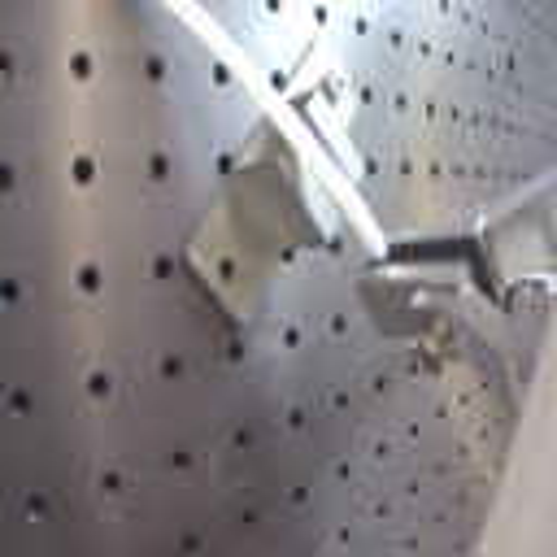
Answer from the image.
Question: Need the closer of the point at [119, 58] and the point at [493, 441] to the camera. Answer in JSON.
Answer: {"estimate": "point at [119, 58]"}

Question: Find the real distance, not the image one, between the point at [306, 124] and the point at [493, 441]. (in centimetres) Answer in JSON.
Answer: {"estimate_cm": 22.4}

Question: In the actual world, the point at [319, 119] is how far from the point at [97, 58]? (in centimetres) Answer in JSON.
Answer: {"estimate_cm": 7.2}

Question: Tell me how far into the scene the point at [258, 306] sits, measured from the camera. (in centimetres) Answer in JSON.
Answer: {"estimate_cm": 16.6}

Question: What depth would a depth sensor at the camera report for the point at [145, 45]? (in centimetres) Answer in JSON.
Answer: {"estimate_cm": 13.7}

Question: How much distance lies between the point at [258, 306] and the point at [145, 45], point to point? (in centimetres) Answer in JSON.
Answer: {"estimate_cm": 7.9}

